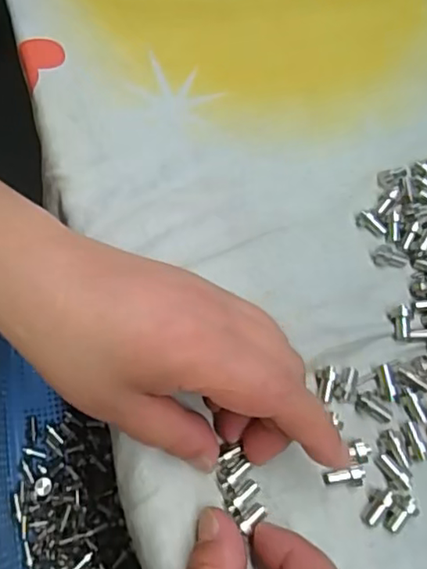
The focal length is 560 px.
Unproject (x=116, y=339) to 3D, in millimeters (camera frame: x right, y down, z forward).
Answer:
(-35, 18, 201)

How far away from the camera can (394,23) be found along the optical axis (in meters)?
0.343

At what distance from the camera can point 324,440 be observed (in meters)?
0.215

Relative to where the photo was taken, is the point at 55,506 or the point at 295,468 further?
the point at 55,506

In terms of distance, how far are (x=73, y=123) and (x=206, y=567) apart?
21.9 centimetres

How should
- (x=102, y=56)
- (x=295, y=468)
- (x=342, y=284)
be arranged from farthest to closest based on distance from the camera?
1. (x=102, y=56)
2. (x=342, y=284)
3. (x=295, y=468)

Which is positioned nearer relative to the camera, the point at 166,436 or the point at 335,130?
the point at 166,436

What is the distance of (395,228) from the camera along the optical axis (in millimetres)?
295

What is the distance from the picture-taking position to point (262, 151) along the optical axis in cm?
30.7

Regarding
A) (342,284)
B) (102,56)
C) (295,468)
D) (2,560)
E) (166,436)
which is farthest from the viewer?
(2,560)

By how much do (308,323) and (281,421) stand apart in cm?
7.8

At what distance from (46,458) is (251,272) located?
0.652ft

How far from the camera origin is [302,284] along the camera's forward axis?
28.5 cm

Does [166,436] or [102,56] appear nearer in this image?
[166,436]

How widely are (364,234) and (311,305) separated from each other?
0.159 ft

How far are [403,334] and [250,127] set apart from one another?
0.433 feet

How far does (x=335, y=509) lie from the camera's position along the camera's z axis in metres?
0.257

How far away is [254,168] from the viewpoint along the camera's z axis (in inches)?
11.86

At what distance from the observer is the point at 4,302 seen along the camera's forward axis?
0.211 m

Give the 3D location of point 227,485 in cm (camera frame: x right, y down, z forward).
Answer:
(0.4, 8.0, 24.7)

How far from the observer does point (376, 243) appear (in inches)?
11.61

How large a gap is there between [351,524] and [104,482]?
177 mm

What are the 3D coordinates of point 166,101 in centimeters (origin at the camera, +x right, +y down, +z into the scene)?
(-2.8, -10.6, 31.1)
